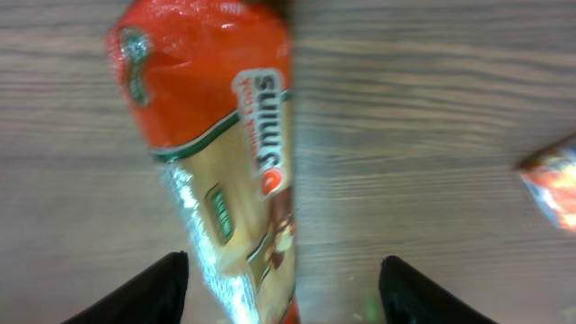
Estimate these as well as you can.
Tell me how much more distant the spot at pixel [327, 147] is than the spot at pixel [385, 80].
1.1 inches
Looking at this photo, would you say the spot at pixel [63, 114] is nearer to the camera than the spot at pixel [410, 245]? Return a boolean.
true
Estimate how far from the lens the spot at pixel [24, 125] is.
6.7 inches
Can you estimate how far the spot at pixel [86, 103] is from the spot at pixel [327, 147]?
5.6 inches
Range to the spot at pixel [360, 91]?
6.4 inches
Looking at this photo, what's the depth of the spot at pixel [86, 103]?
6.4 inches
